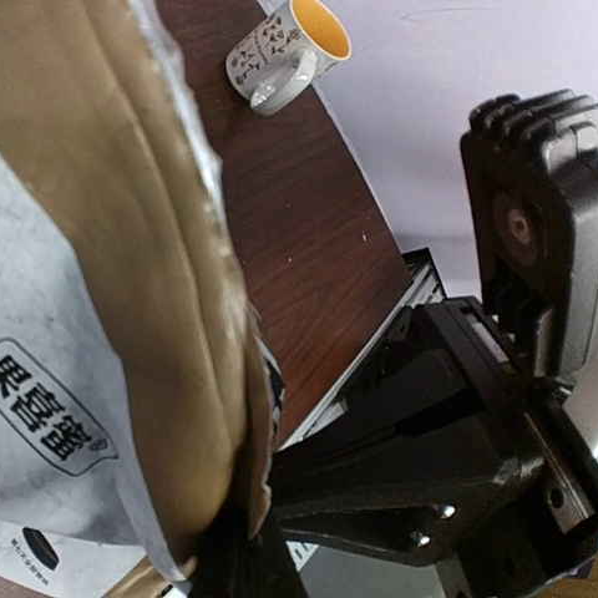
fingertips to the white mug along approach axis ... 354 mm
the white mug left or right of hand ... right
